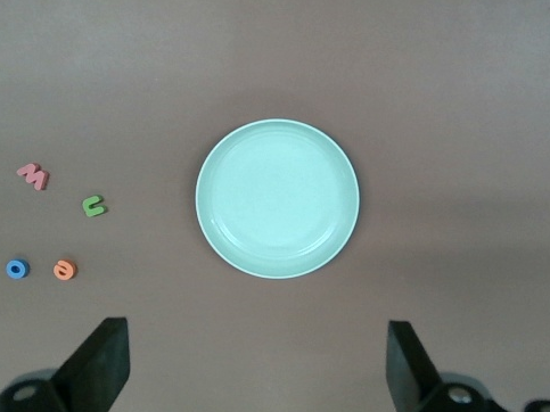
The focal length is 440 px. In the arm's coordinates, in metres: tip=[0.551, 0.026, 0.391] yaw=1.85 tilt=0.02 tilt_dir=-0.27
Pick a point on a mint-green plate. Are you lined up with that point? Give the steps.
Mint-green plate: pixel (277, 182)
Going straight down, the gripper lands at: (283, 175)
Error right in the picture ~ -0.008 m
Error up in the picture ~ -0.009 m
Picture right, in the arm's axes = (cos(yaw), sin(yaw)) = (cos(1.85), sin(1.85)) = (-0.276, 0.961)
Picture up, in the arm's axes = (-sin(yaw), cos(yaw)) = (-0.961, -0.276)
Move = error right * picture right + error up * picture up = -0.008 * (-0.276, 0.961) + (-0.009) * (-0.961, -0.276) = (0.011, -0.005) m
New position = tip + move = (0.551, 0.026) + (0.011, -0.005) = (0.562, 0.021) m
Distance to move = sqrt(0.011**2 + (-0.005)**2) = 0.012 m
Lined up (within 0.02 m)? 0.012 < 0.02, so yes
